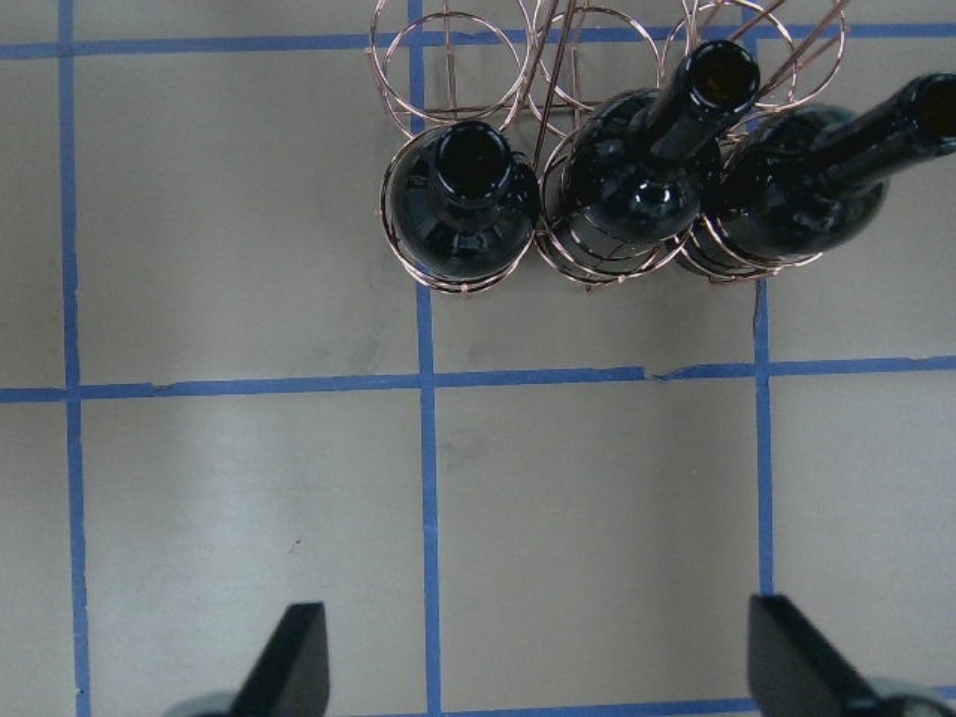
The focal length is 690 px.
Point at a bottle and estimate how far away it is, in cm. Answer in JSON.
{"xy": [646, 156], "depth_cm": 29.5}
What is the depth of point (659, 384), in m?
0.488
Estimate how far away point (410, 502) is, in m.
0.485
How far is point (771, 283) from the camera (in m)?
0.490
